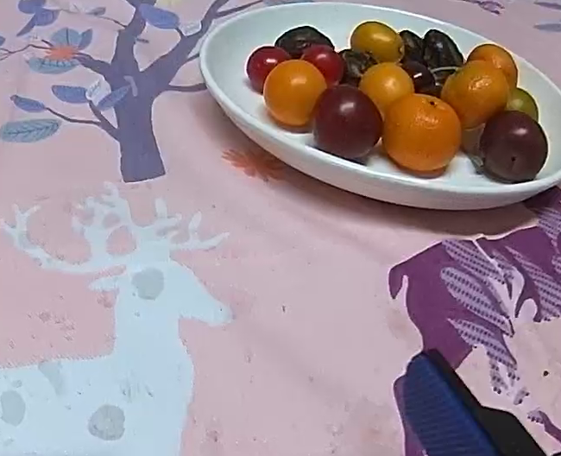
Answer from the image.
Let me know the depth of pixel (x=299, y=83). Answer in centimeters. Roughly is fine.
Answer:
29 centimeters
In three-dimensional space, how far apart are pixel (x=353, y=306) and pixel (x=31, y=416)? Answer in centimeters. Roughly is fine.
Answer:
14 centimeters
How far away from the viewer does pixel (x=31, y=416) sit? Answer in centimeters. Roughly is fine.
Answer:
17 centimeters
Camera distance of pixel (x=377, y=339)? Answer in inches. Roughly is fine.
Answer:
8 inches
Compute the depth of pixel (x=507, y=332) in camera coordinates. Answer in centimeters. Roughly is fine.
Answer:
22 centimeters
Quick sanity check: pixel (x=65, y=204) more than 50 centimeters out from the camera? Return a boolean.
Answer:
false
